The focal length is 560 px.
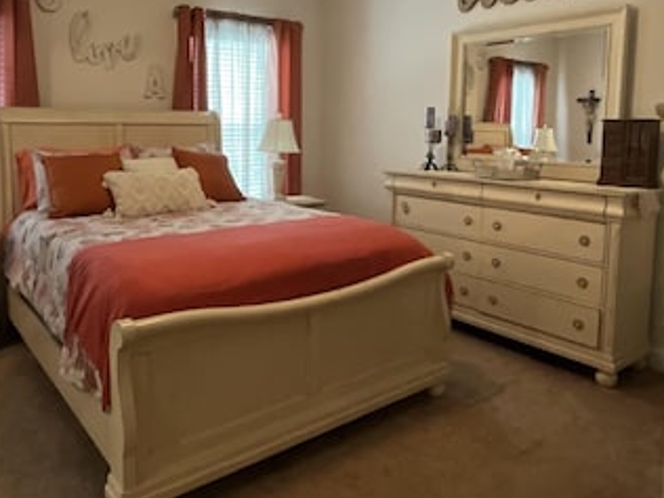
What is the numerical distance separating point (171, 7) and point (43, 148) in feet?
4.55

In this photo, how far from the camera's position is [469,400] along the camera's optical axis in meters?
2.75

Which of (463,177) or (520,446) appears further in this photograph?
(463,177)

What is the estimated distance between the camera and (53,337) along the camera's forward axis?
2398 millimetres

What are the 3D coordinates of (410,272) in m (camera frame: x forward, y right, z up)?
(2.44, 0.32, -0.08)

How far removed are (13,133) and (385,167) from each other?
2721mm

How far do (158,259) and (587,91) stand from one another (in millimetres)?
2568

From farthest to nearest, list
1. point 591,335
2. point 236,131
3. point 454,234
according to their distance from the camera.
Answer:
point 236,131
point 454,234
point 591,335

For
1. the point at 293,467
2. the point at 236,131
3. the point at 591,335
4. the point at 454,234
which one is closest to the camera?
the point at 293,467

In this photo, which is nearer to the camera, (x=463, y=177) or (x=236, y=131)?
(x=463, y=177)

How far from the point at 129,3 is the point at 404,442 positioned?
3212 millimetres

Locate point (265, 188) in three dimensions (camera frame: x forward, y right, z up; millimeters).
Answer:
(4557, -569, 533)

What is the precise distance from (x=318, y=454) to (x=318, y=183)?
316 cm

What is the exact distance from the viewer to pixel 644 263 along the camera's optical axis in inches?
118

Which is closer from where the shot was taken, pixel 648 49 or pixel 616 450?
pixel 616 450

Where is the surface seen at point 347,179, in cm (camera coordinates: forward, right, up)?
(487, 12, 64)

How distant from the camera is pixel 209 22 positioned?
3960mm

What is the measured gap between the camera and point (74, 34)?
338 centimetres

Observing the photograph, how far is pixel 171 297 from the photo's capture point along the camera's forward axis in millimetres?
1824

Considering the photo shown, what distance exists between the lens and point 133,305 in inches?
69.8

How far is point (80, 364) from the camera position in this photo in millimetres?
1987

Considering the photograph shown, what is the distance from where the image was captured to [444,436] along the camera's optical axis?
2452 millimetres

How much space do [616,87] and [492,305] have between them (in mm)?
1379
